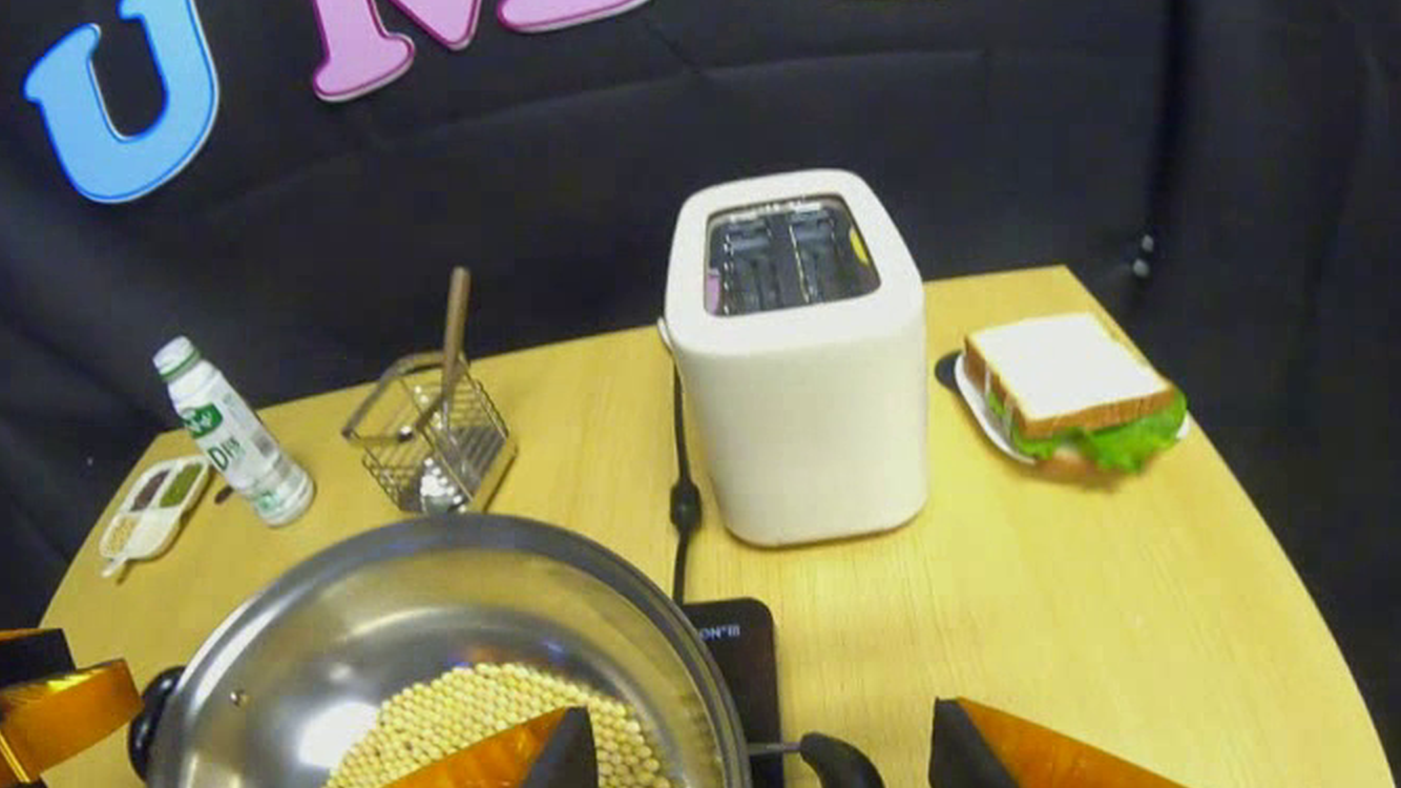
Viewed from the camera, which direction does the sandwich move if it trades places with the bottle near <229, 433>: right or left?
=> left
Which horizontal direction in the camera image points from the sandwich toward the toaster: left or right?
=> left
To slide the bottle near <229, 433> away from the toaster, which way do I push it, left or right, from the camera's view?
=> left
Hit the pot near <330, 677> sideways toward the nearest side edge of the frame. Which way is that, left or right?
=> left
